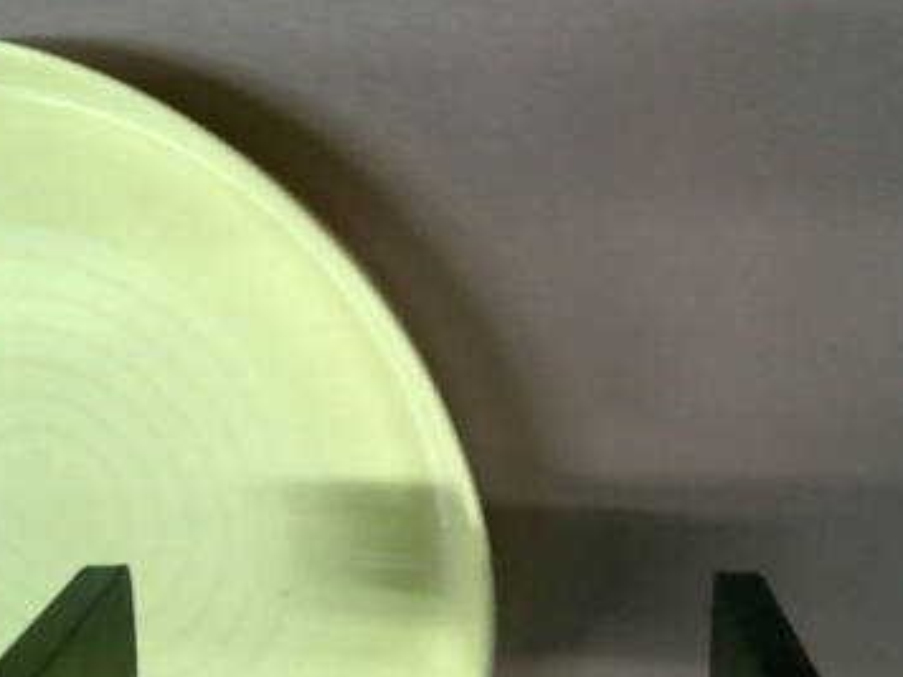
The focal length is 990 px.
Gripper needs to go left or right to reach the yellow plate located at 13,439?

left

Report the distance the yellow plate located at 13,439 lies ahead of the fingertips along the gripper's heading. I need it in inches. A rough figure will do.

1

